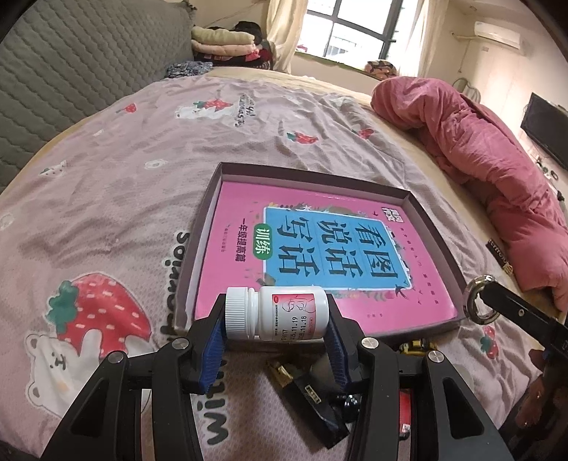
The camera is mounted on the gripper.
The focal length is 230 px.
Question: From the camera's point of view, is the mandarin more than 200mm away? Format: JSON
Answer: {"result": null}

Question: Give the pixel coordinates of a shallow dark tray. Format: JSON
Answer: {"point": [204, 224]}

Question: Estimate the distance from the camera to the strawberry-print sheet at (x=97, y=209). Answer in mm. Format: JSON
Answer: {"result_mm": 210}

Question: Next, the distance between the spot at (x=246, y=78) and the spot at (x=177, y=312). Answer in mm. Format: JSON
Answer: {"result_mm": 1298}

